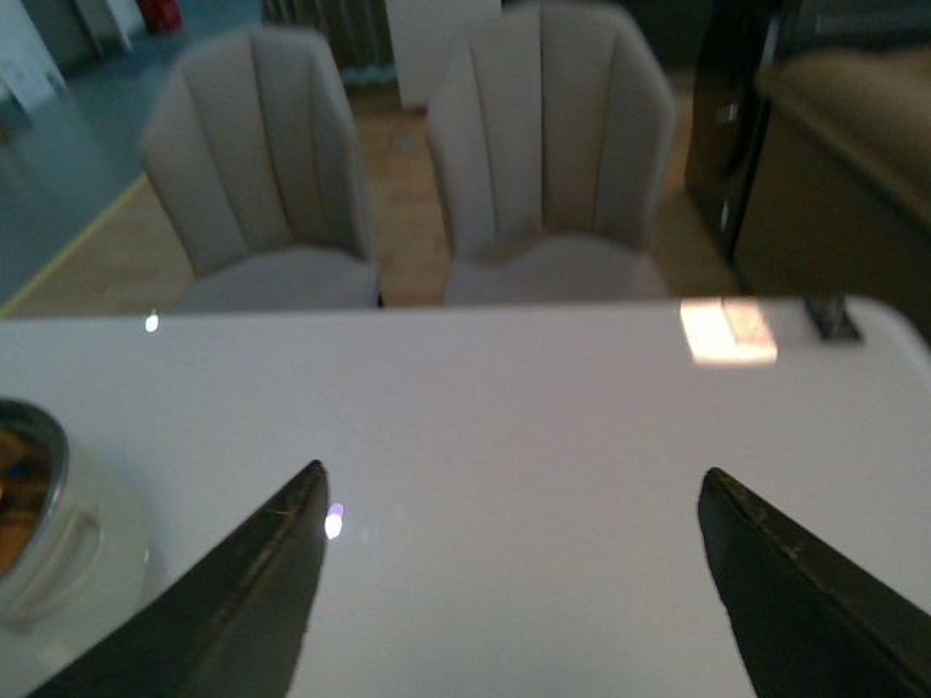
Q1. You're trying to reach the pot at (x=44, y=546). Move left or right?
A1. left

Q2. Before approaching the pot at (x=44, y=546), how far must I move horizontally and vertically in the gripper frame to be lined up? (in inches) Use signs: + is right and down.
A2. -10.6, 8.3

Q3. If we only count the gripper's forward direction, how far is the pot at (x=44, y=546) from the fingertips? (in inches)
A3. 6.7

